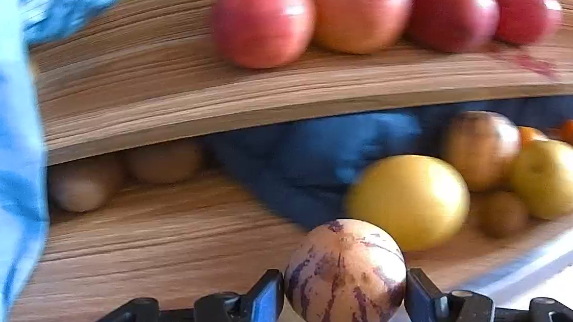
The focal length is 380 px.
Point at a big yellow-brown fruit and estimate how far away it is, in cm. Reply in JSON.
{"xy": [415, 197], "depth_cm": 20.6}
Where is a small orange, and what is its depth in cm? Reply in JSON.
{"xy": [528, 135], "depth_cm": 25.2}
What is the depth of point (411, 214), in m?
0.20
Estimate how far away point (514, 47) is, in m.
0.29
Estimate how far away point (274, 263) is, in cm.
22.5
